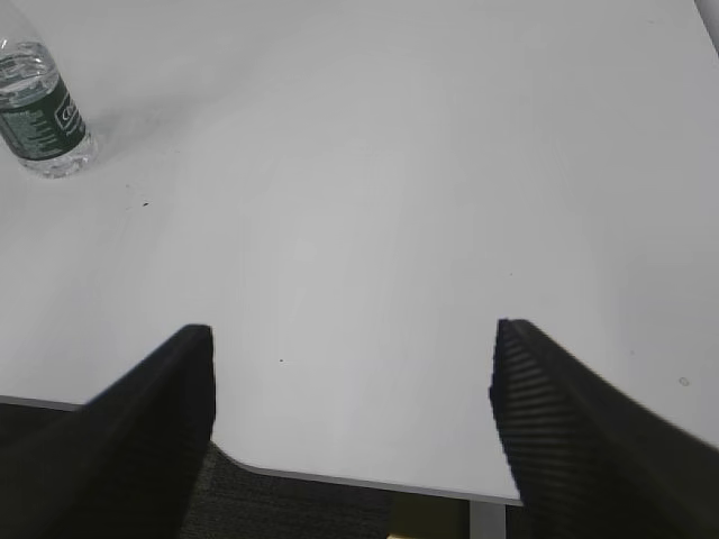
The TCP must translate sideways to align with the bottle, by 22.5 centimetres to the left.
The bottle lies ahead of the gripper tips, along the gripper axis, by 31.6 centimetres.
